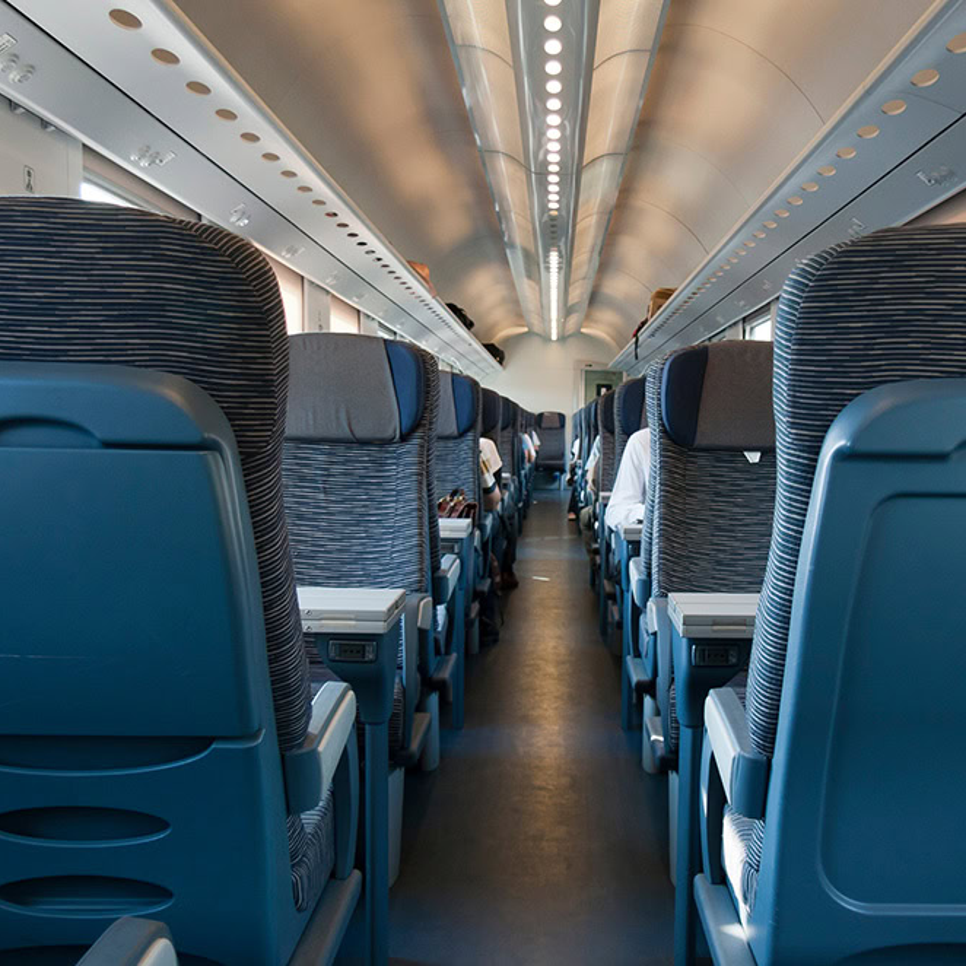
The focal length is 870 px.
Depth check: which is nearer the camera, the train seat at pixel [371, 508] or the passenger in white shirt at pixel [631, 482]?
The train seat.
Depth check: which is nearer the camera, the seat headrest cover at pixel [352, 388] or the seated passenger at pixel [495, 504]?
The seat headrest cover.
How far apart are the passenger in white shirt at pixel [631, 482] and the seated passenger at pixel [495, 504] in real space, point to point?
Approx. 1.136 meters.
